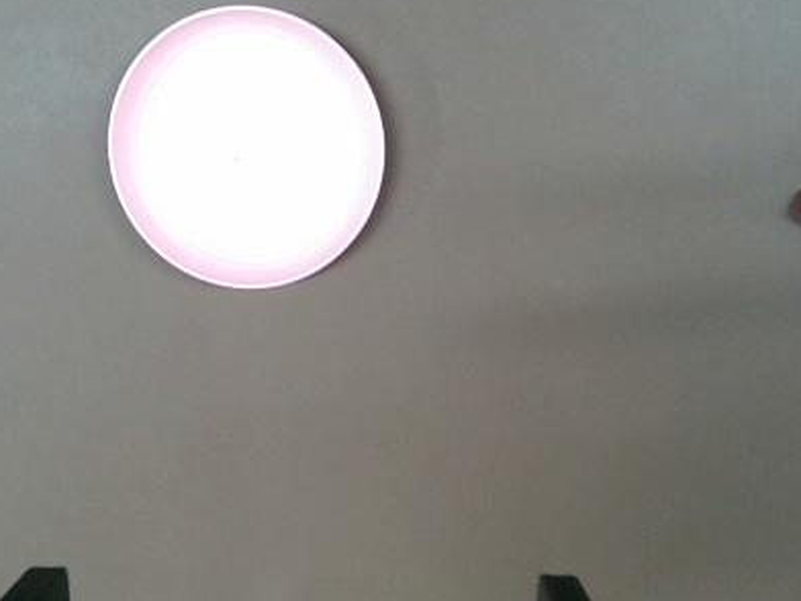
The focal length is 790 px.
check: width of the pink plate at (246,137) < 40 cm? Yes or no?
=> Yes
